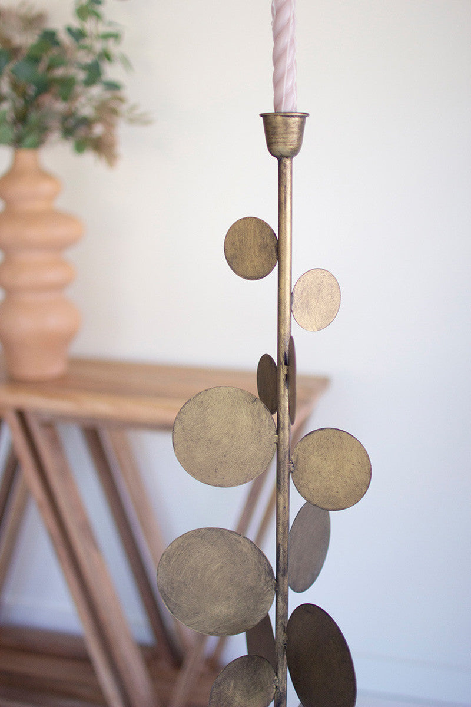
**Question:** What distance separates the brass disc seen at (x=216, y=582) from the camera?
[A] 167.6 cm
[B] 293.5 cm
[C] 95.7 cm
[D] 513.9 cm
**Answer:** C

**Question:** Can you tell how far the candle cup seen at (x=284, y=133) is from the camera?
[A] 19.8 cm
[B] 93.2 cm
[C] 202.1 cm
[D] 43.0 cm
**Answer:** B

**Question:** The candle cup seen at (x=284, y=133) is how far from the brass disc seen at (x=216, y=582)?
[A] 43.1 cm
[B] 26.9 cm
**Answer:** A

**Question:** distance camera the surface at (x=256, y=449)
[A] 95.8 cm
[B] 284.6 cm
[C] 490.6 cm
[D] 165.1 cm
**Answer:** A

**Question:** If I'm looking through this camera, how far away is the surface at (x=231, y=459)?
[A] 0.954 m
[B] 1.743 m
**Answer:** A

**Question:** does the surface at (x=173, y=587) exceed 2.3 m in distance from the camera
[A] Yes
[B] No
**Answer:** B

